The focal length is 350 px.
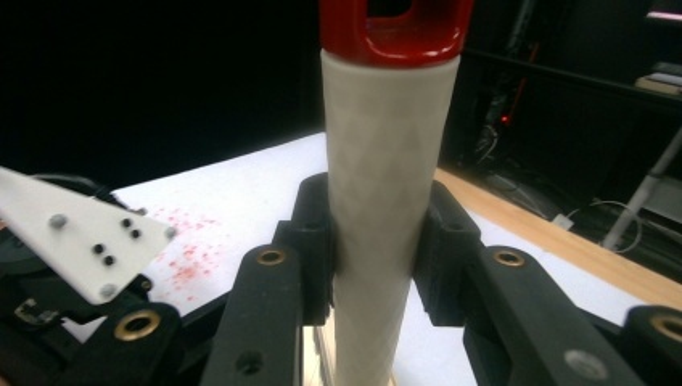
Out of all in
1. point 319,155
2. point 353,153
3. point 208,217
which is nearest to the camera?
point 353,153

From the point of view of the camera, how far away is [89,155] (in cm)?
92.1

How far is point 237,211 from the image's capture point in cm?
41.5

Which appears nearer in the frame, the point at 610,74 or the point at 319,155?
the point at 319,155

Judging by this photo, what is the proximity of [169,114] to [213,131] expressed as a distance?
0.491 ft

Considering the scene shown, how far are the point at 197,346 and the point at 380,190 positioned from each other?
47mm

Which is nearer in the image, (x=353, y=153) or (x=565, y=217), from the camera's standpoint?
(x=353, y=153)

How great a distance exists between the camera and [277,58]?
3.921ft

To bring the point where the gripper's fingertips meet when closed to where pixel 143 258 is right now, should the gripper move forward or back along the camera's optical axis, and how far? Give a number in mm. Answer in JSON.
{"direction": "forward", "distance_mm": 56}

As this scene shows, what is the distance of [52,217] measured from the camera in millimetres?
146

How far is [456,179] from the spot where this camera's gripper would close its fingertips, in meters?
0.486

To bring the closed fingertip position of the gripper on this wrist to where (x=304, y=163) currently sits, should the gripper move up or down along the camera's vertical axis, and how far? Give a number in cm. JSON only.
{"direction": "up", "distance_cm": 5.5}

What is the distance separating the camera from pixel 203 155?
3.789 feet

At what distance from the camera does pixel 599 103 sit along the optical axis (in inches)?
55.15

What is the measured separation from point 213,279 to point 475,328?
0.296m

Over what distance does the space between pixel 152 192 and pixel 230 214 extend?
0.373ft

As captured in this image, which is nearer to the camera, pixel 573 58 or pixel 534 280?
pixel 534 280

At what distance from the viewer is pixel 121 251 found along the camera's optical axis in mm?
164

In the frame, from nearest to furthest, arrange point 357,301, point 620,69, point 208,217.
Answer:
1. point 357,301
2. point 208,217
3. point 620,69

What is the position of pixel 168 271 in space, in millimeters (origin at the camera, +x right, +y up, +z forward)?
(-162, -73, 329)

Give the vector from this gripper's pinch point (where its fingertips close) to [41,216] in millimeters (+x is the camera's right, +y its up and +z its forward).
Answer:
(-134, -1, 32)

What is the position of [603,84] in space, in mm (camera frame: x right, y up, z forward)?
(660, 274, 863)

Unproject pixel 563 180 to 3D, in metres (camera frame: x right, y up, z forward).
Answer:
(1.035, 0.061, 1.601)

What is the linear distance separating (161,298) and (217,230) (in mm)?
98

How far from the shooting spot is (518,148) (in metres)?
1.806

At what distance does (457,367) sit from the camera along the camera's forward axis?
0.271 m

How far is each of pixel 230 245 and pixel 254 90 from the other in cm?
93.0
